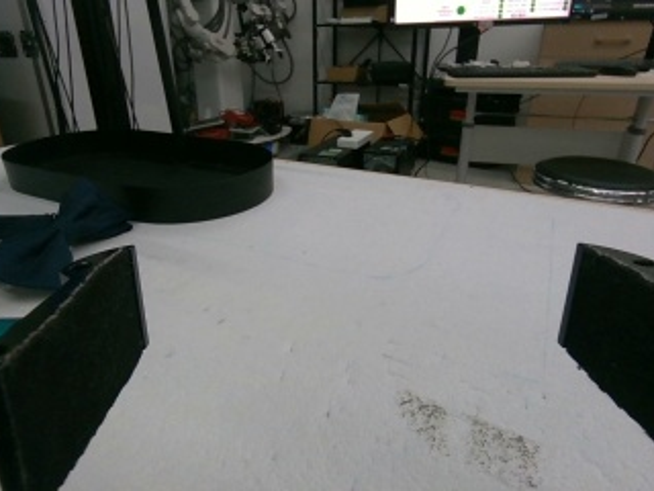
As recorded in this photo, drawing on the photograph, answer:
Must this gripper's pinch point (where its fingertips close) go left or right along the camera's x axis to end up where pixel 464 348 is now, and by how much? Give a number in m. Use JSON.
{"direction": "right", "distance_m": 0.061}

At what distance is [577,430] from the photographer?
6.62 inches

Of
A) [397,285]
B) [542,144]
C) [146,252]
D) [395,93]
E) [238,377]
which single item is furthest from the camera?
[395,93]

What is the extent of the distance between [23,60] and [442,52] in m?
2.42

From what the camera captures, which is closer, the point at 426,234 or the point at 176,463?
the point at 176,463

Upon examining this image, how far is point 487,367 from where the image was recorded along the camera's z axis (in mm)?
199

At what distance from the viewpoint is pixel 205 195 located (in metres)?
0.34

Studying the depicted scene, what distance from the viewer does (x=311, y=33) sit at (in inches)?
121.55

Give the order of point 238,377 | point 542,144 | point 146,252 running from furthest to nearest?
1. point 542,144
2. point 146,252
3. point 238,377

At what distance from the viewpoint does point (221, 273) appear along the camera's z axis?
0.27 m

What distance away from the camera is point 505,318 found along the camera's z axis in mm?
233

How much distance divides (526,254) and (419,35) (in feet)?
10.07

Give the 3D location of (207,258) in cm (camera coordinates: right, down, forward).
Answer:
(-7.9, 0.9, 28.9)

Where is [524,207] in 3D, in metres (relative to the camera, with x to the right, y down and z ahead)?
(0.162, -0.031, 0.374)

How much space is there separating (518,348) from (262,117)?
2930 mm

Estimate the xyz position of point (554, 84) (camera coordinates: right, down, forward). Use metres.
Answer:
(0.643, -0.454, 1.283)

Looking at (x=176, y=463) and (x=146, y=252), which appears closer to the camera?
(x=176, y=463)

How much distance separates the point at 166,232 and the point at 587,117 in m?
2.56

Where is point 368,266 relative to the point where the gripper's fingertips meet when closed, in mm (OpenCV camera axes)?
(23, 7, 168)

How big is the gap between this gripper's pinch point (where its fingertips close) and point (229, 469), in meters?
0.09

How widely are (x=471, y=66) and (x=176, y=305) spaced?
1.53 metres

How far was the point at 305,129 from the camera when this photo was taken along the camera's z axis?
274.4cm

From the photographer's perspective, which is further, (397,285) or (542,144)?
(542,144)

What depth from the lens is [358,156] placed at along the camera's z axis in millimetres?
1804

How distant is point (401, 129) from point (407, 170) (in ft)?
2.43

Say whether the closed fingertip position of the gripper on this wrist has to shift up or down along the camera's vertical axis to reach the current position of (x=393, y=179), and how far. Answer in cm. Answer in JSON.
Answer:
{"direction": "up", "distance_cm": 7.3}

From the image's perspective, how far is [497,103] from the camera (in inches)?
100.89
